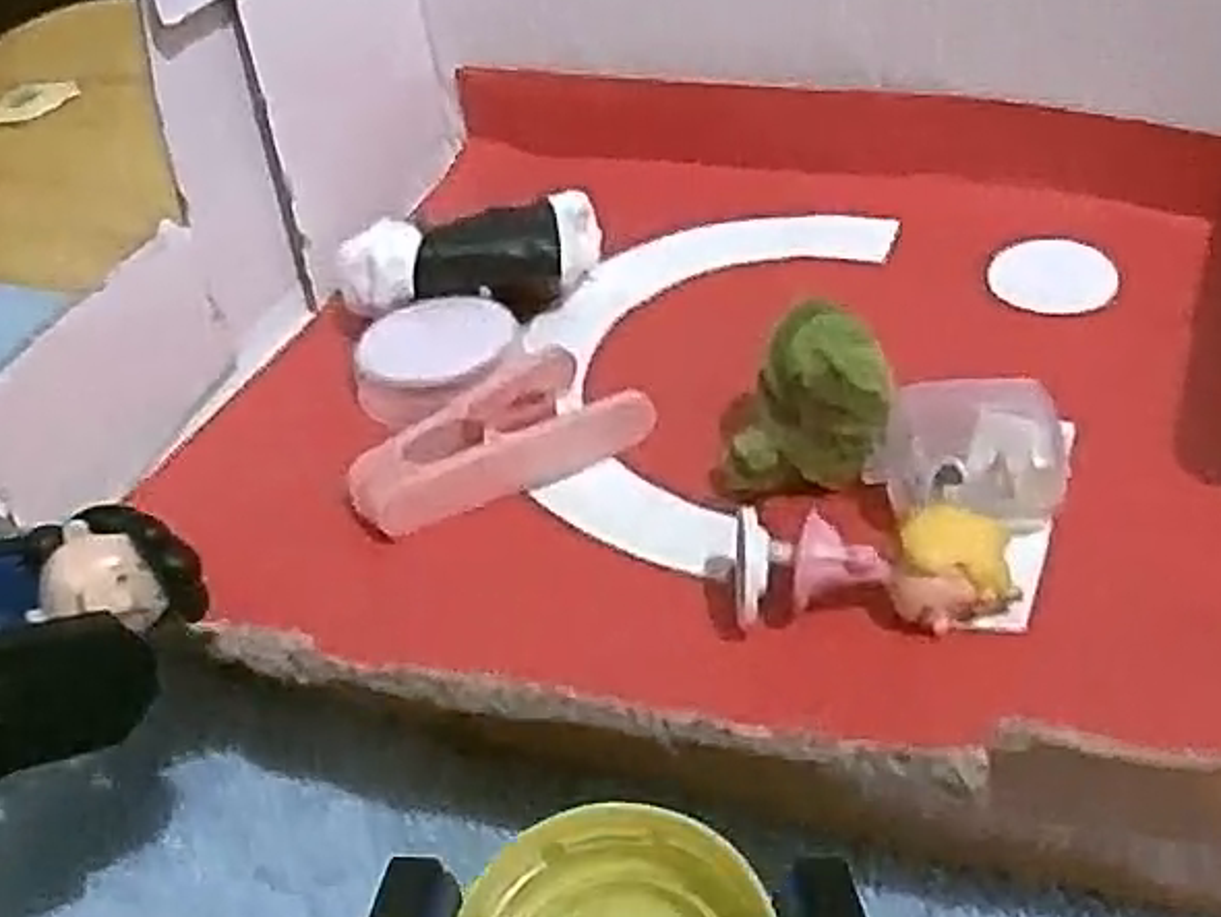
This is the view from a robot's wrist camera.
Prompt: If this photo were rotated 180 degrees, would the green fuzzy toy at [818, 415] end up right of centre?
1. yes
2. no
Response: 2

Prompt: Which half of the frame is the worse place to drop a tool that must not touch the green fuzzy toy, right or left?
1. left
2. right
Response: 2

